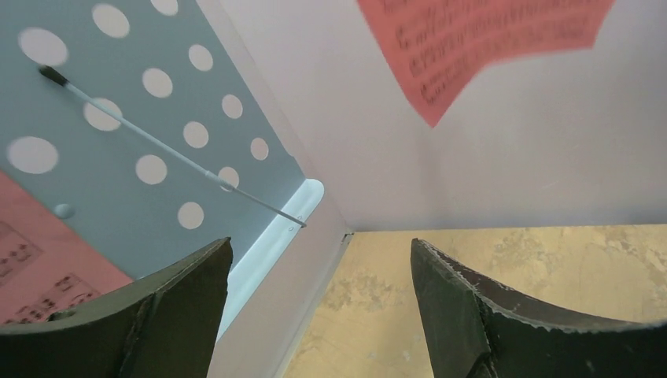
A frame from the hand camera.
> lateral offset of the pink sheet-music page @ 57,275 from the gripper fingers?
(1) 0.148 metres to the right
(2) 0.148 metres to the left
(2) 0.148 metres to the left
> What is the remaining forward travel for the fingers to reach the pink sheet-music page @ 57,275?
0.009 metres
